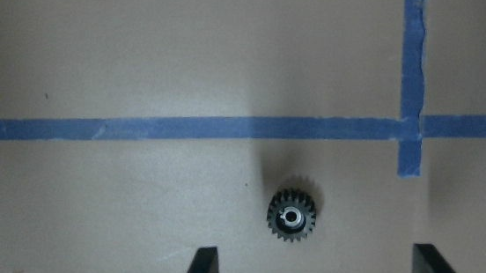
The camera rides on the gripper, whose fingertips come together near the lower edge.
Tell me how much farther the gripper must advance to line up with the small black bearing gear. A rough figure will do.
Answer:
2 centimeters
